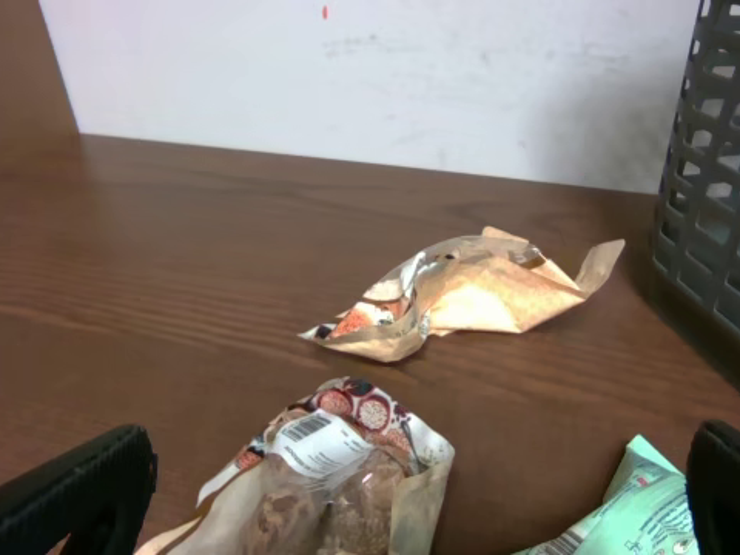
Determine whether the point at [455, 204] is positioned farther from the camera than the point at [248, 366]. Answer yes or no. Yes
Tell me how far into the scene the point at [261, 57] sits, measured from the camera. Approximately 0.584 m
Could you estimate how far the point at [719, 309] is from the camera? Approximately 0.323 m
